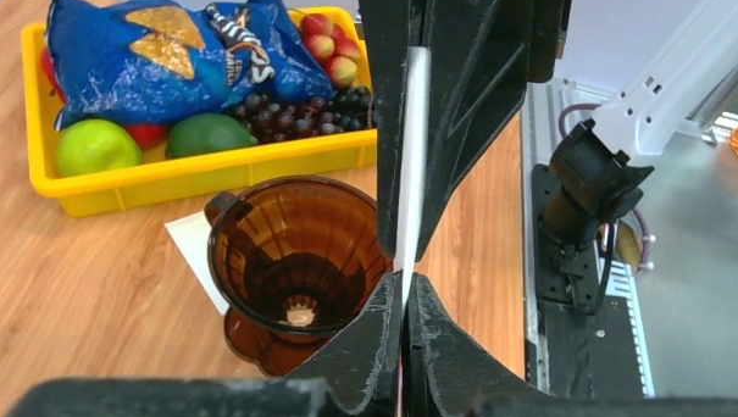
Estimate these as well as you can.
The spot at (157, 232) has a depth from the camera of 21 in.
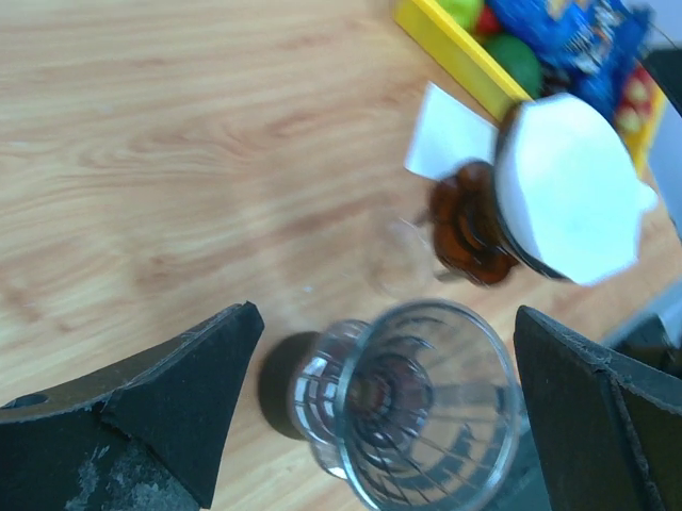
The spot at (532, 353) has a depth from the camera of 5 in.
